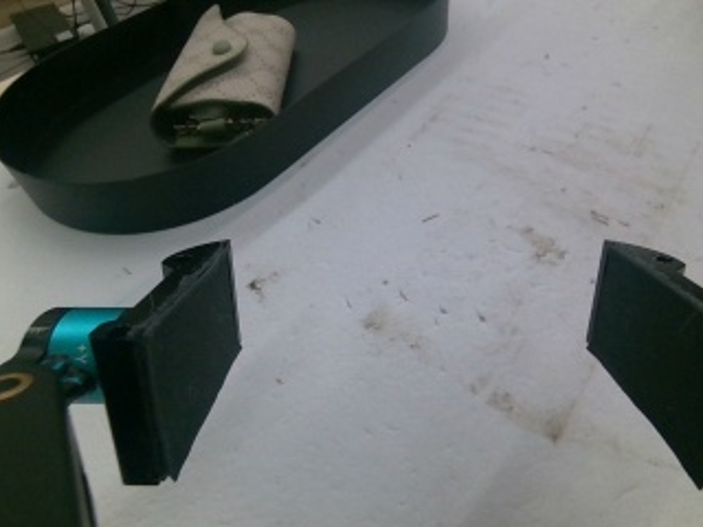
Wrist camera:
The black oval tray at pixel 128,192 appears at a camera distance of 20 centimetres.
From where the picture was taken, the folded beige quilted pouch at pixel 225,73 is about 25 centimetres away.
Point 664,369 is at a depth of 8 centimetres.
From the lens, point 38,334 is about 8 centimetres away.
